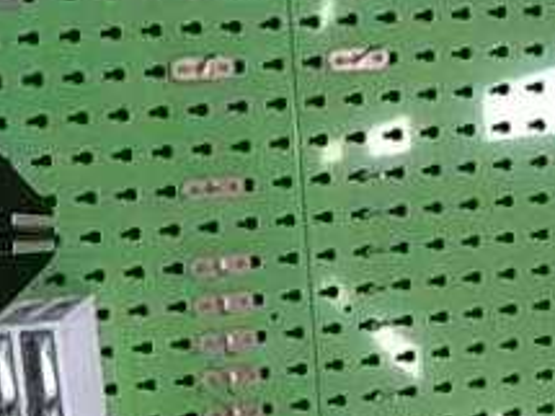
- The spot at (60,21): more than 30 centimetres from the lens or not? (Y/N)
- Y
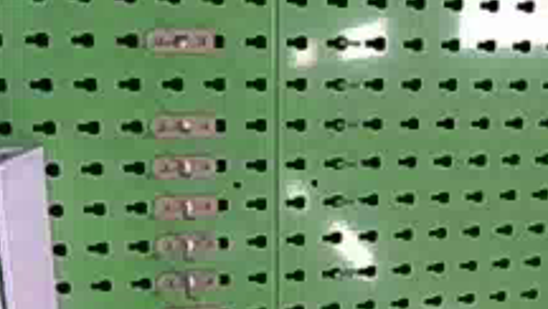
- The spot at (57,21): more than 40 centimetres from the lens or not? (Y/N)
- Y
